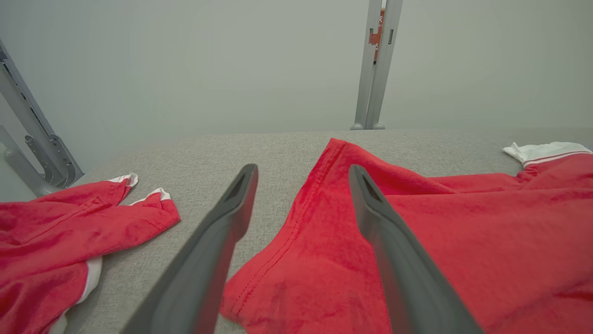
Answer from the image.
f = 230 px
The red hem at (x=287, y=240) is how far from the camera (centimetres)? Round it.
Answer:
20 centimetres
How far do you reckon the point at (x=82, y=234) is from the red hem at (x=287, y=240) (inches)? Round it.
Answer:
7 inches
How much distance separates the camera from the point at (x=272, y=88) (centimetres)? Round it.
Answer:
64 centimetres
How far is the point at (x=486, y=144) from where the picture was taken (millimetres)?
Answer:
337 millimetres
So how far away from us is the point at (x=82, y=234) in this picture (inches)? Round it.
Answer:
7 inches
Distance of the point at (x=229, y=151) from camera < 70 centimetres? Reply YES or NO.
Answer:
YES
